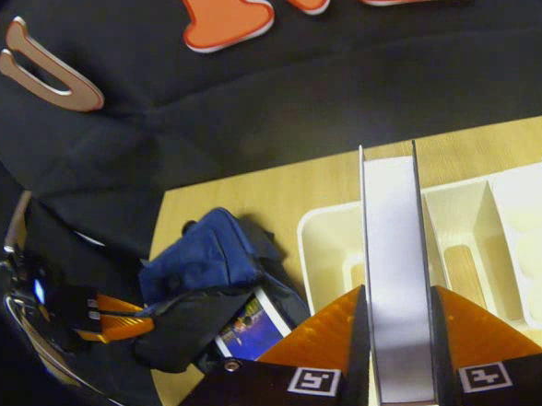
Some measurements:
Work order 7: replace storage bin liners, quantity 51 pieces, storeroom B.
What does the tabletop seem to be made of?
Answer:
It seems to be made of light wood.
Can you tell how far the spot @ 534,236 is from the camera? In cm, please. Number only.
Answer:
23.7
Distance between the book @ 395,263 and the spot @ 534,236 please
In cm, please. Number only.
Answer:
25.4
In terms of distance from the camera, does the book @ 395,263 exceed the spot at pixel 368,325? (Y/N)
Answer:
Y
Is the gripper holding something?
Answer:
Yes, it is holding a white object with thin dark edges.
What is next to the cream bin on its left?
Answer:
A blue and black fabric item is to the left of the cream bin.
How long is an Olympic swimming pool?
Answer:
50 metres
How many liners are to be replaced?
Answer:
51 pieces
